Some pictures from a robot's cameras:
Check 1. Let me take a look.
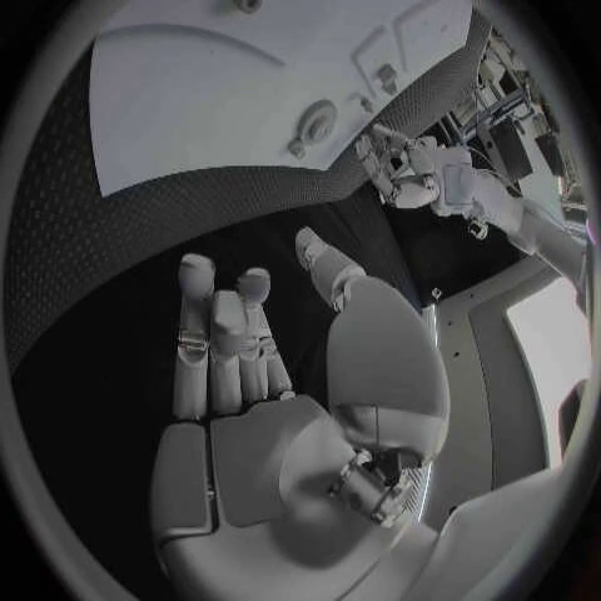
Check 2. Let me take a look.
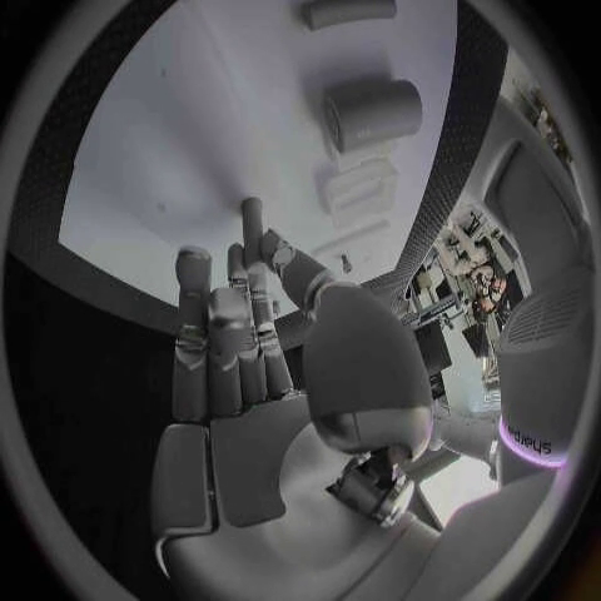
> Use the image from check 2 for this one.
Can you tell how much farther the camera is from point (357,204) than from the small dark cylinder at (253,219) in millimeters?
approx. 47mm
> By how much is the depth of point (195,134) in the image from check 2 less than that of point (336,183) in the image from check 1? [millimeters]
390mm
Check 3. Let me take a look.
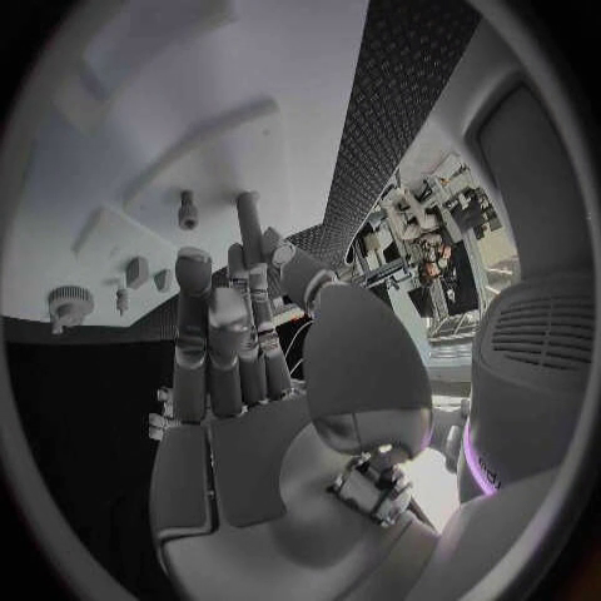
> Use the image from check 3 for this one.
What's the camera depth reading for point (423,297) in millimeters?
approx. 2321mm
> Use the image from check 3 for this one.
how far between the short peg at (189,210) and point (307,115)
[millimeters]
approx. 89mm
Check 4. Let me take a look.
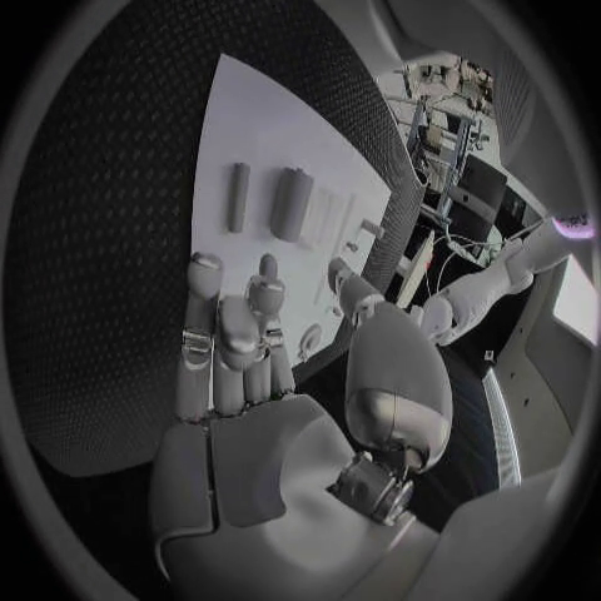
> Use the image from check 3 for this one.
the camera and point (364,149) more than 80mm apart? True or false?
true
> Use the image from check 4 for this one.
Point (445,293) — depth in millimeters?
approx. 352mm
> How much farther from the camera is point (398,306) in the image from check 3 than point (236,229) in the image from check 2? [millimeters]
2620mm
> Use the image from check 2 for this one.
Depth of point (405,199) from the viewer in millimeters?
approx. 167mm
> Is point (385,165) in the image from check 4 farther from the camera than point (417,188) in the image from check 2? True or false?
true
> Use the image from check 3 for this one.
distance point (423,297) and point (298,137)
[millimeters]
approx. 3066mm
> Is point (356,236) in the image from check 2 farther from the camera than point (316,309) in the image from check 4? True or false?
false
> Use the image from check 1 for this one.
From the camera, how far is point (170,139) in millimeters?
approx. 90mm
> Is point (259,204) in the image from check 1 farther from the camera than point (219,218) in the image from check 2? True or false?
true
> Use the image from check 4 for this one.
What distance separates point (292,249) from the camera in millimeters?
approx. 219mm
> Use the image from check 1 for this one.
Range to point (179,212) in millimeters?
approx. 175mm
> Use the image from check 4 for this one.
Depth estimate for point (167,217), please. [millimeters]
approx. 112mm
